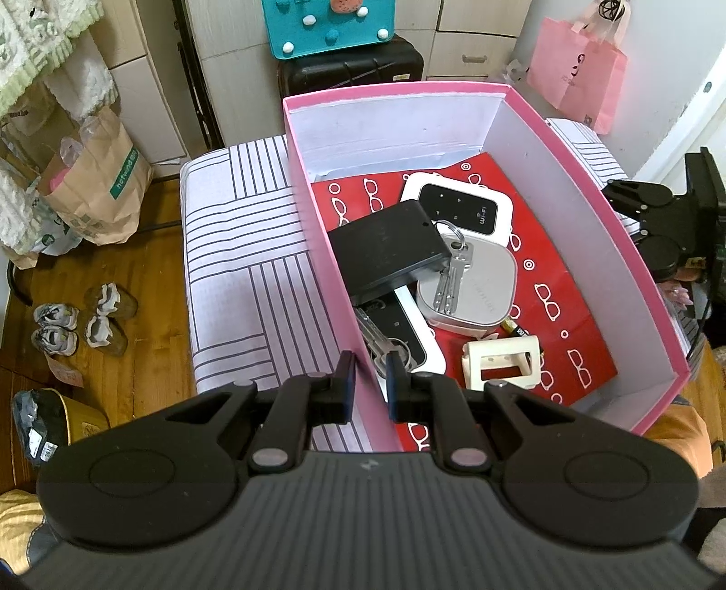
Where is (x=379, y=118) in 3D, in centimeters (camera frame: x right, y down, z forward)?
(1.0, -13.5, 26.0)

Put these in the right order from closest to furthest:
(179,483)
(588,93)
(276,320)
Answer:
(179,483)
(276,320)
(588,93)

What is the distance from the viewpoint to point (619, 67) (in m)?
0.546

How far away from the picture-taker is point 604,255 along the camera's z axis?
0.717 feet

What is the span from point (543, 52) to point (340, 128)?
946mm

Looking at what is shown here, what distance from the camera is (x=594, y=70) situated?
619 mm

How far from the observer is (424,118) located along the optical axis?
27.4 centimetres

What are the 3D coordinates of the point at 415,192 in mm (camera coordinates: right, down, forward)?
(43, -78, 292)

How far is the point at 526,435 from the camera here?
2.43 inches

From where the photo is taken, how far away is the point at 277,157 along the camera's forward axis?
0.331 metres

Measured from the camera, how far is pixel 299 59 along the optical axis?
2.204ft

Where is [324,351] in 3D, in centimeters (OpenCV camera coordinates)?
(-3.2, 5.3, 24.6)

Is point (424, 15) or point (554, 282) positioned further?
point (424, 15)

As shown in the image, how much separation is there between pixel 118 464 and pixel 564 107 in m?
1.111

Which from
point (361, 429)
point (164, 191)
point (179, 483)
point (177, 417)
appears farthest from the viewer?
point (164, 191)

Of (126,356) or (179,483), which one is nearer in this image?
(179,483)

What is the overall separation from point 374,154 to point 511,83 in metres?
1.077

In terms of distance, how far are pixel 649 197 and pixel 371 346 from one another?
0.324 metres

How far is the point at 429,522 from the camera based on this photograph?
43 mm

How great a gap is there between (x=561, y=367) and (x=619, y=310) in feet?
0.217

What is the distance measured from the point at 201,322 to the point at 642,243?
38.9 centimetres

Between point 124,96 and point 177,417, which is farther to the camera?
point 124,96

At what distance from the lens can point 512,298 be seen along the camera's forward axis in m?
0.237
